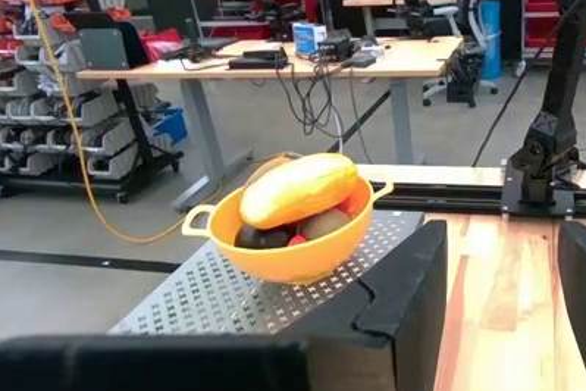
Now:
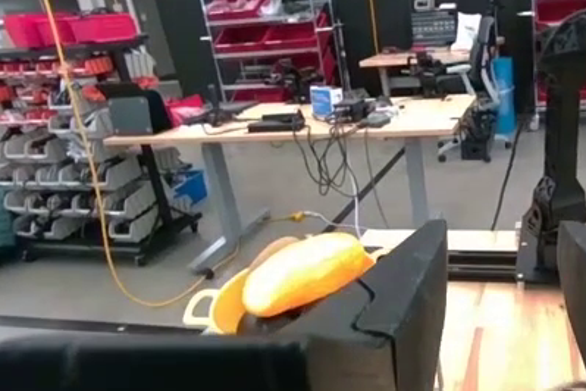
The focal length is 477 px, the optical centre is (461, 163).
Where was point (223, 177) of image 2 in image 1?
[204, 115]
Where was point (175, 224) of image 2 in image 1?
[155, 162]
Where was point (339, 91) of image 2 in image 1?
[323, 29]
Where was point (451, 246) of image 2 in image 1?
[438, 181]
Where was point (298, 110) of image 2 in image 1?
[281, 48]
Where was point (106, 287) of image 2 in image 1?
[88, 223]
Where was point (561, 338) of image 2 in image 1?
[543, 266]
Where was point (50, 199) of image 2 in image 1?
[23, 133]
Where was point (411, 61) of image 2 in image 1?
[397, 1]
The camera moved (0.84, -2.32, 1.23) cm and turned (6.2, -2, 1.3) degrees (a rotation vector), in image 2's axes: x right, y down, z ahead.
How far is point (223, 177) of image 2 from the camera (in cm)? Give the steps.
In image 1: (204, 115)
Lens distortion: small
Without the rotation = (204, 115) rotated by (-6.2, 2, -1.3) degrees = (226, 173)
Parallax in y = 173 - 177 = -4 px, too small to triangulate
Depth: about 282.4 cm
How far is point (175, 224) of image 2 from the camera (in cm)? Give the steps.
In image 1: (155, 162)
Lens distortion: small
Without the rotation = (155, 162) rotated by (-6.2, 2, -1.3) degrees = (177, 220)
Parallax in y = 220 - 224 = -4 px, too small to triangulate
Depth: about 297.5 cm
